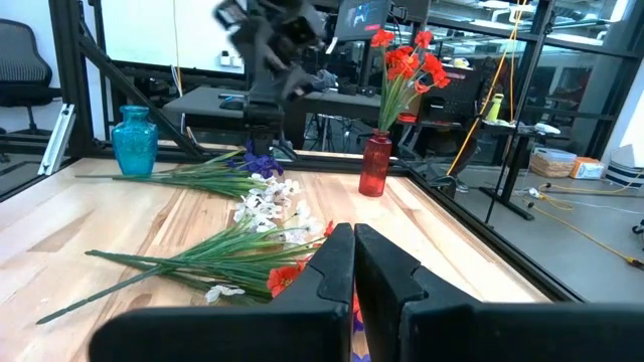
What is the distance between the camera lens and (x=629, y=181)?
4.166 m

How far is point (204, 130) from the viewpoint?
1.024 metres

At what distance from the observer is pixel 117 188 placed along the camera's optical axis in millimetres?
554

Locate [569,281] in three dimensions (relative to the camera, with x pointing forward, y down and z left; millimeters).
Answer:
(2053, 632, -1532)

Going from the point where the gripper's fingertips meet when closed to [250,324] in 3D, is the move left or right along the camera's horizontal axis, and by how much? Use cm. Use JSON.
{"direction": "left", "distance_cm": 1.9}

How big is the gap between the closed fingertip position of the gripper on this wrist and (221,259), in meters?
0.298

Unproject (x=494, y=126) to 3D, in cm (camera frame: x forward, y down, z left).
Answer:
(259.8, -44.5, -133.2)

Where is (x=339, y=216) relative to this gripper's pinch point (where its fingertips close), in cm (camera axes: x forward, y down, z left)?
(44.7, 4.1, -0.9)

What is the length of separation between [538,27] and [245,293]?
438.3cm

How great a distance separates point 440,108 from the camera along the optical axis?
2.318 meters

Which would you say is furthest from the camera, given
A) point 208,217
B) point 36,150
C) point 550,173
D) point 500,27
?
point 550,173

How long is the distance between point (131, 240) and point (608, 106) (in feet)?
19.495

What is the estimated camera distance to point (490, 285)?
0.419m

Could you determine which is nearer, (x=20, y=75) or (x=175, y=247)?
(x=175, y=247)

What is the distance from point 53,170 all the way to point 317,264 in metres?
0.712

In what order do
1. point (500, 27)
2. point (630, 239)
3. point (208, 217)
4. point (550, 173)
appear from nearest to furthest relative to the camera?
1. point (208, 217)
2. point (630, 239)
3. point (500, 27)
4. point (550, 173)

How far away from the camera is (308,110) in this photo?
1.049m

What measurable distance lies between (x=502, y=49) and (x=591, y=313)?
4.266 meters

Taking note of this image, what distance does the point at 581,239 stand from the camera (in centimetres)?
265.4

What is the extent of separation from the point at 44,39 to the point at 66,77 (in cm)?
337.7

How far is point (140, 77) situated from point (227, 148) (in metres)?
2.764

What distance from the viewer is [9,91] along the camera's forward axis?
2.760m

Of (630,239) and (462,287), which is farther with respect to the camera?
(630,239)

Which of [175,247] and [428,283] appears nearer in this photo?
[428,283]

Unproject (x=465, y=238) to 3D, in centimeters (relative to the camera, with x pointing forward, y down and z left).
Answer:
(53.4, 9.4, -22.5)

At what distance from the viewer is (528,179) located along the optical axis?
400.6 cm

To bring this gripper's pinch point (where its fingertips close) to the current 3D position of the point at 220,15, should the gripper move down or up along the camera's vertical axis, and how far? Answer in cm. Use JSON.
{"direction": "up", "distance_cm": 24.2}
